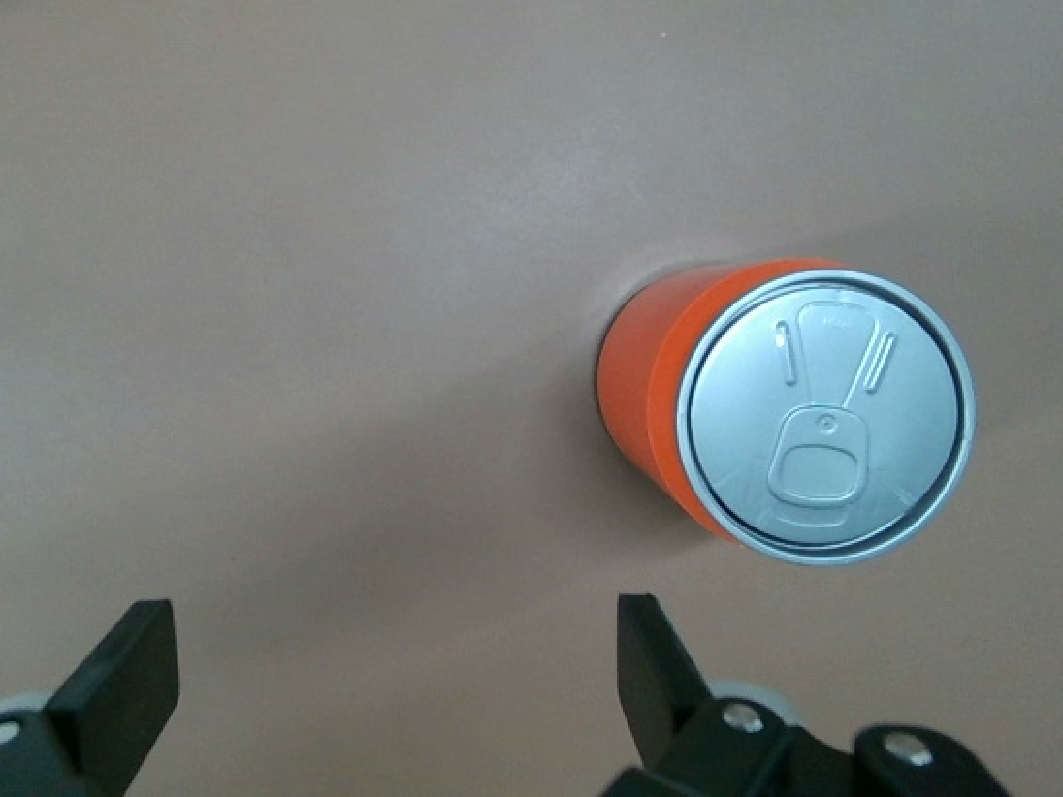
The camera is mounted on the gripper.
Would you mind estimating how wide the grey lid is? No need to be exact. approx. 161 millimetres
